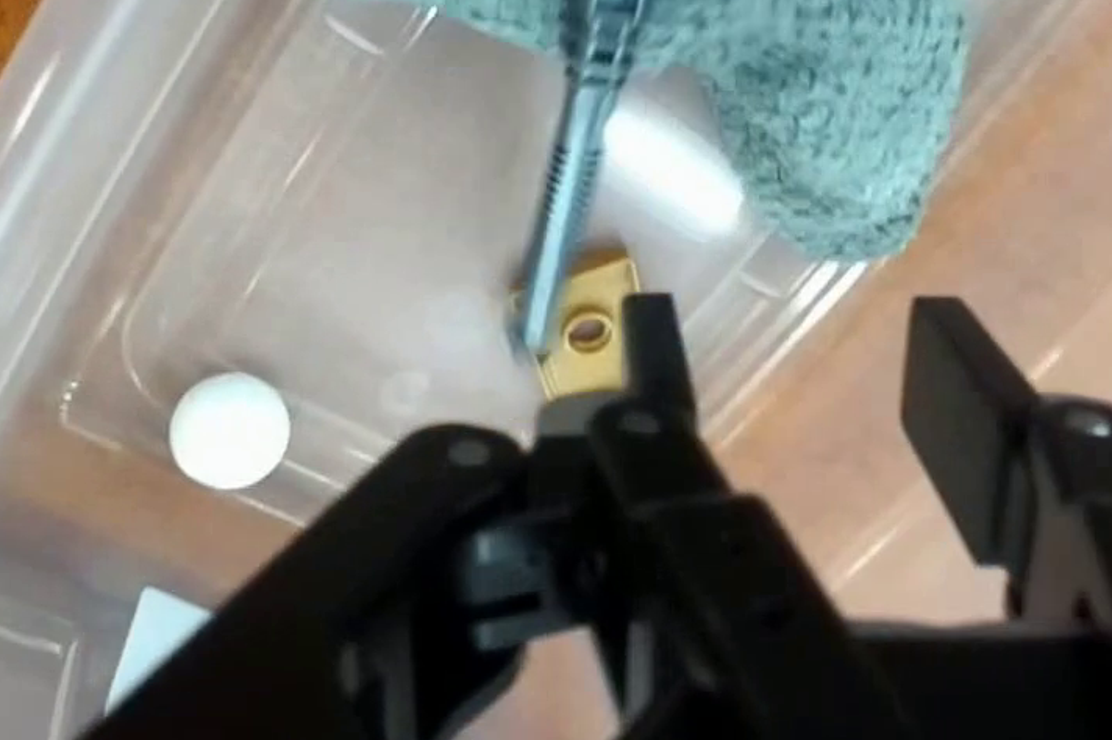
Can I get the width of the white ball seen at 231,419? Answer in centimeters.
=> About 3.7 cm.
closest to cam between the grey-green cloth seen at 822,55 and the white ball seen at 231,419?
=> The grey-green cloth.
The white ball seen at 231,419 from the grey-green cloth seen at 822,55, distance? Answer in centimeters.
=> About 22.1 cm.
